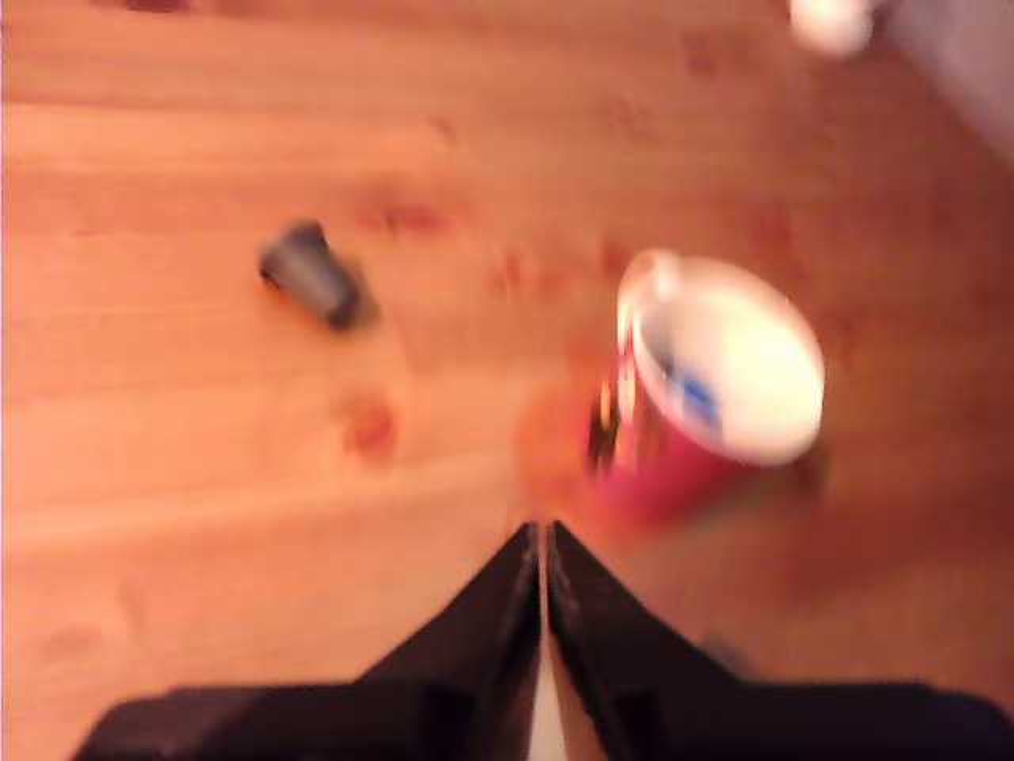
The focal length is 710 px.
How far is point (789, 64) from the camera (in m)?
0.626
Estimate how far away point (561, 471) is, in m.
0.329
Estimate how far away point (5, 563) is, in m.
0.247
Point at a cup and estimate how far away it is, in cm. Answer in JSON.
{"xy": [713, 389], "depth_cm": 33.4}
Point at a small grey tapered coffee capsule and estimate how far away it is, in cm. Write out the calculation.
Position in the image: (301, 265)
Edges: (277, 240), (358, 299)
Span in the image = √((358 - 277)² + (299 - 240)²) = 100 px
Physical span ≈ 4.3 cm
Distance from the camera = focal length × physical span / span in the image = 710 × 4.3 / 100 = 30.5 cm
